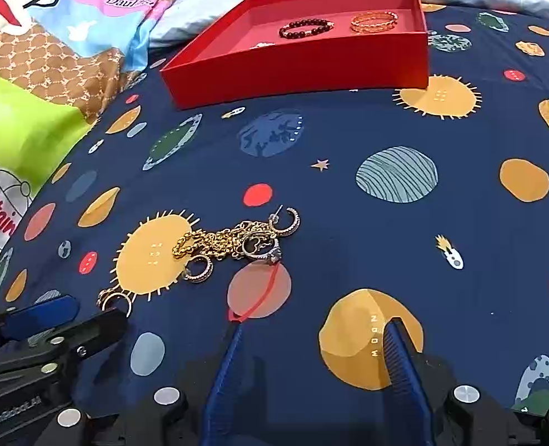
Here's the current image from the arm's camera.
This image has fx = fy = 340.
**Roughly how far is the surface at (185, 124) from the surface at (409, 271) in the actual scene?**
Around 24.4 cm.

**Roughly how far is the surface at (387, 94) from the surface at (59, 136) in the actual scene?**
Around 40.2 cm.

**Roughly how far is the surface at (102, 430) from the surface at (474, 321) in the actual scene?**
Around 14.6 cm.

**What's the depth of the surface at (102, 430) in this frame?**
6.9 cm.

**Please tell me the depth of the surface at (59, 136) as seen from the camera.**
The camera is 38.7 cm from the surface at (59, 136).

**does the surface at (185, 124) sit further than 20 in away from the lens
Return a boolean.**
False

